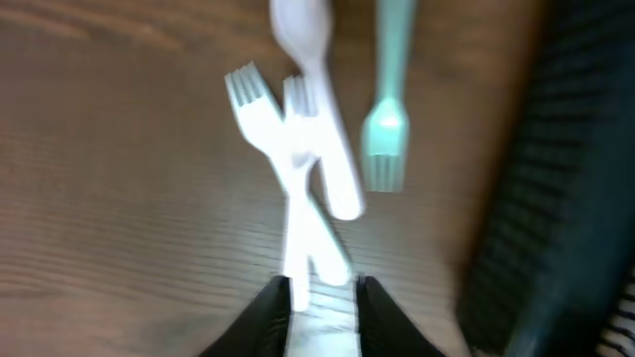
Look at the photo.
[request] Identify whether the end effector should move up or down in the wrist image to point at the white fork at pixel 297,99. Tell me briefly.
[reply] I'd say up.
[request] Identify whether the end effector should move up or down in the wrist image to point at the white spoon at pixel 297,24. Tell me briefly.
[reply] I'd say up.
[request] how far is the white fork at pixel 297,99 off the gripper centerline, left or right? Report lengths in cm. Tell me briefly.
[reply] Approximately 1.3 centimeters left.
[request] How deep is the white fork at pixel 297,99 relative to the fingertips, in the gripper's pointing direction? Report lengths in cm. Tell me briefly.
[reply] The white fork at pixel 297,99: 13.6 centimeters.
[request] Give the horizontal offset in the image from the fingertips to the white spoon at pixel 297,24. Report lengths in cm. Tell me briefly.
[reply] For the white spoon at pixel 297,24: 1.3 centimeters left.
